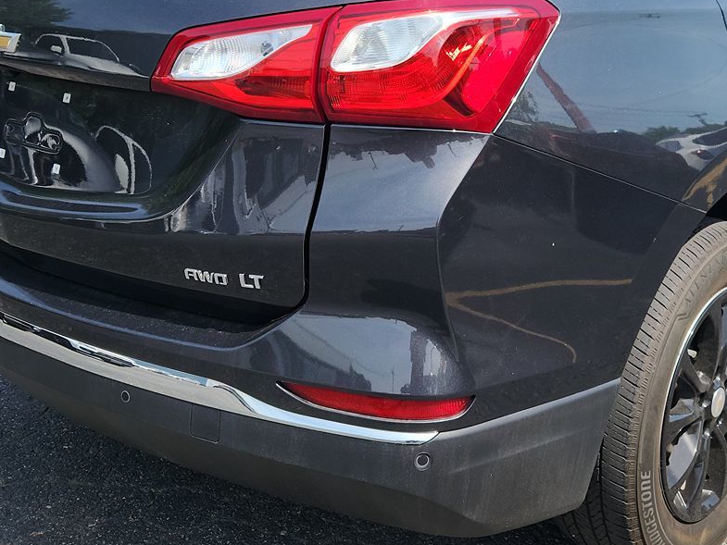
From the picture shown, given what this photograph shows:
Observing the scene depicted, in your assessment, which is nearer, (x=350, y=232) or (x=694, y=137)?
(x=350, y=232)

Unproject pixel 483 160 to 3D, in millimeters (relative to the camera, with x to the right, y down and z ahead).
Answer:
(197, -183, 1777)

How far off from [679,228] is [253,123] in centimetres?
88

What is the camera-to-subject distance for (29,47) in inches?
84.7

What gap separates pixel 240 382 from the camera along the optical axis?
1.92 m

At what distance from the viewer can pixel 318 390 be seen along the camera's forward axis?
1853 millimetres

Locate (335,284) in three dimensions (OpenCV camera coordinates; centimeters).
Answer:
(-4, 2, 182)

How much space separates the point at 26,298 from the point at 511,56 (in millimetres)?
1083

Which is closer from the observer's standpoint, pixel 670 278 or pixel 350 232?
pixel 350 232

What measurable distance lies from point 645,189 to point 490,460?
1.91 ft

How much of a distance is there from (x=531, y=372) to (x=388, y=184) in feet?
1.42

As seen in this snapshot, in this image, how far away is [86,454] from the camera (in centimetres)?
305

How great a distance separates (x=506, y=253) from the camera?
183cm

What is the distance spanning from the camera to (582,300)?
1.97 metres

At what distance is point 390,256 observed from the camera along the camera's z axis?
1770 mm

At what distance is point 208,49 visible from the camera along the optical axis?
1.85m

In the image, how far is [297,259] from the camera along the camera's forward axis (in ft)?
6.00

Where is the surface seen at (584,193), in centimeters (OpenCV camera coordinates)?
(39, -14, 193)

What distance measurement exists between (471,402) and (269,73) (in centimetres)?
64

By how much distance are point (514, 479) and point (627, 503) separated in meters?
0.36
